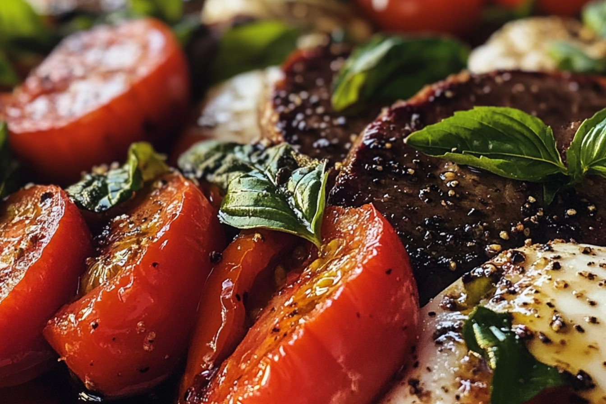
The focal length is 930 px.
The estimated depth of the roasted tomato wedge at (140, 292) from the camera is 20.9 centimetres.
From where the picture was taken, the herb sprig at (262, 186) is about 22.7 centimetres away.
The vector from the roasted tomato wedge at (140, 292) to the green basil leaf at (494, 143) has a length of 9.1 centimetres.
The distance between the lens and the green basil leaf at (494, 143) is 22.6 centimetres.
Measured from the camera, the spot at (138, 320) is 21.0 centimetres away.
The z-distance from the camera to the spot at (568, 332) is 20.1 centimetres.
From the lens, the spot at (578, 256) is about 21.3 centimetres away.
